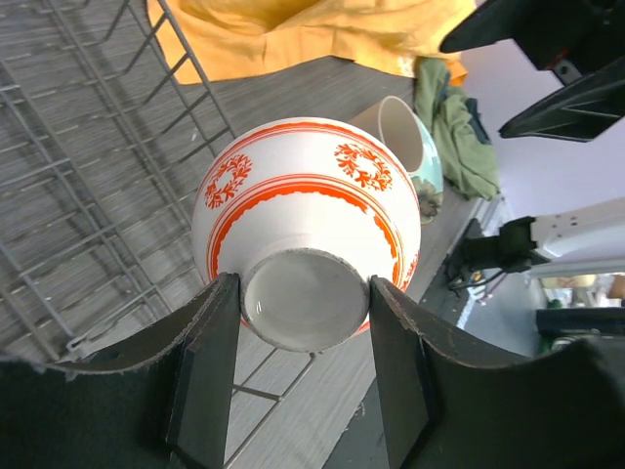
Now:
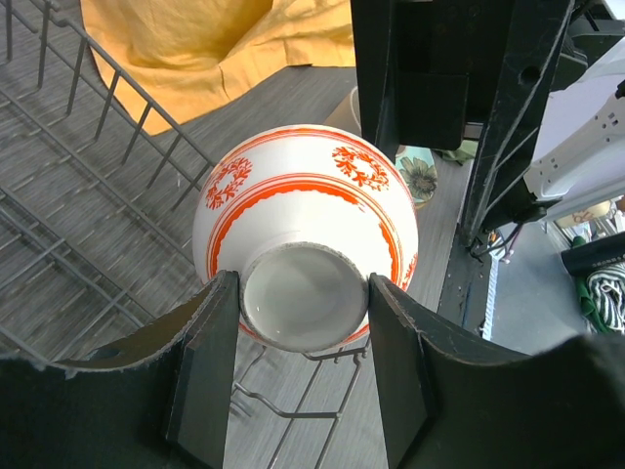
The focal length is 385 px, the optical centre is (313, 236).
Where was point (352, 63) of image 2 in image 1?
[393, 72]
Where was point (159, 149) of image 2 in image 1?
[184, 99]
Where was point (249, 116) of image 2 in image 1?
[279, 93]
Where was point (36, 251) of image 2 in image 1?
[39, 162]
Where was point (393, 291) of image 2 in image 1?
on the gripper
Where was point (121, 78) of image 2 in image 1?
[167, 20]
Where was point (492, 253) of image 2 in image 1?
[471, 291]
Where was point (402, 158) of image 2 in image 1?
[414, 177]
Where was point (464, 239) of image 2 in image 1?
[449, 270]
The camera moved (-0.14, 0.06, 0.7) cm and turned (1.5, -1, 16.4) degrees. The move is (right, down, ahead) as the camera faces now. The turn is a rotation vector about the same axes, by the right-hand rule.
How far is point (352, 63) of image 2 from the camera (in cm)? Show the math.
Match in image 1: (393, 72)
Lens distortion: small
Corrected for the turn = (393, 72) rotated by (-1.5, 1, -16.4) degrees = (351, 67)
Parallax in y = 67 - 63 = 4 px, too small to triangulate
Depth by eye ≈ 67.1 cm
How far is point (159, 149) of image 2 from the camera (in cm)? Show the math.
Match in image 1: (184, 99)
Lens distortion: small
Corrected for the turn = (184, 99) rotated by (-1.5, 1, -16.4) degrees = (161, 151)
Parallax in x = 161 - 159 = 2 px, too small to triangulate
Depth by eye ≈ 30.2 cm
